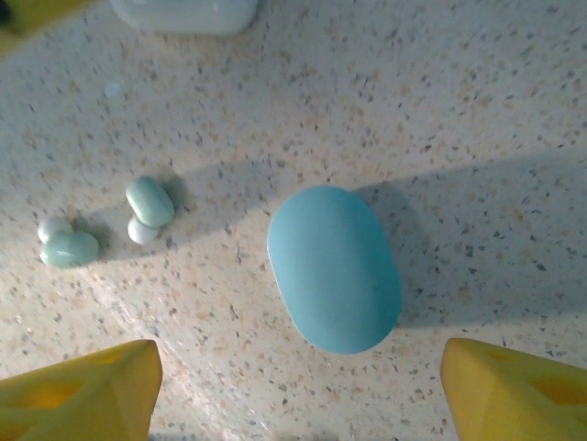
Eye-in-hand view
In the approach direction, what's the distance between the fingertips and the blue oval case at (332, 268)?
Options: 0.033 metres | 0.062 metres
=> 0.033 metres
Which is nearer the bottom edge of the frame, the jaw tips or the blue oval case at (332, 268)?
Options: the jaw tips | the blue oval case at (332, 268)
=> the jaw tips
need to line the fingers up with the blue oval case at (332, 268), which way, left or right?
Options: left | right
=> right
